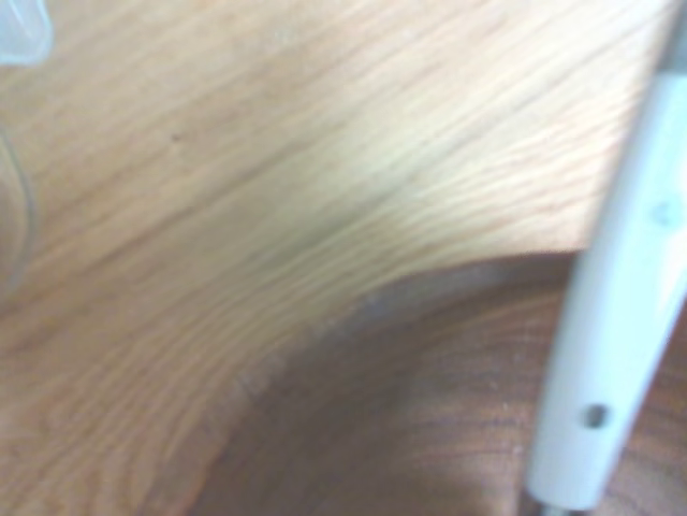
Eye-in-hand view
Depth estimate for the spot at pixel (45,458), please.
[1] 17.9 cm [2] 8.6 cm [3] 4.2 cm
[1]
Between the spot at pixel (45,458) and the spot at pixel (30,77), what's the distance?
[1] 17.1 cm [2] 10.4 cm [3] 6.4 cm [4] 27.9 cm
[2]
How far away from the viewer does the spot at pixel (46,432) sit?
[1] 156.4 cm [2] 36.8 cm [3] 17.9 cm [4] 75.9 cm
[3]
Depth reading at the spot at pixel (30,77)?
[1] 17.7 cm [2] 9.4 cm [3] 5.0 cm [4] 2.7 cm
[1]
